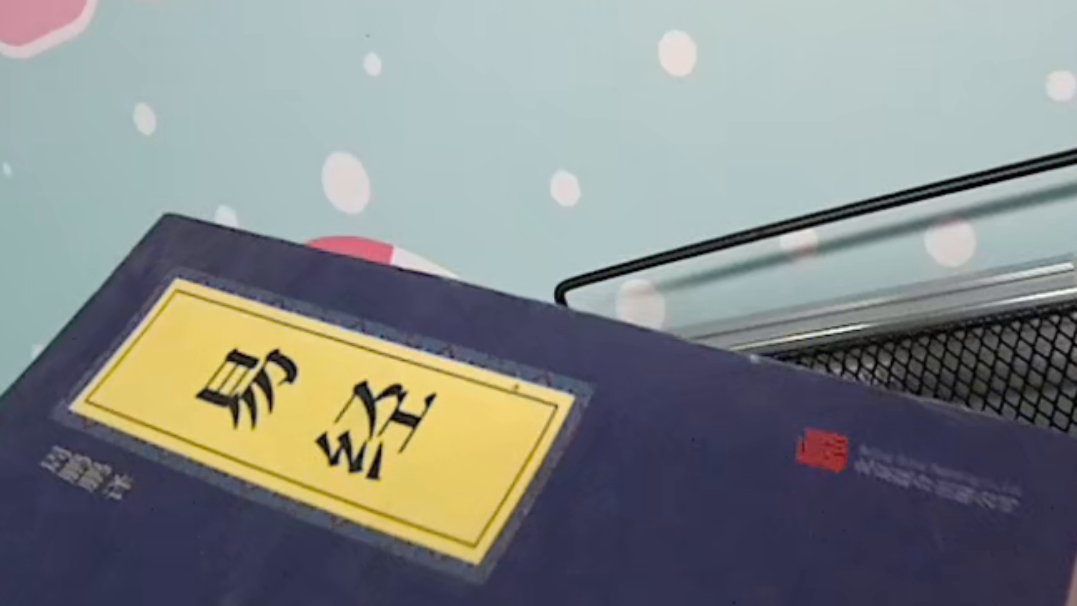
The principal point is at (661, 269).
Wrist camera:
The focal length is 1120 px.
Prompt: Camera-frame coordinates of the blue book (x right, y down, z forward), in m?
Response: (-0.006, 0.044, 0.150)

Prompt: Compute the position of the yellow label relative to the camera in m. Axis convention: x right, y down, z forward.
Response: (-0.043, 0.027, 0.179)

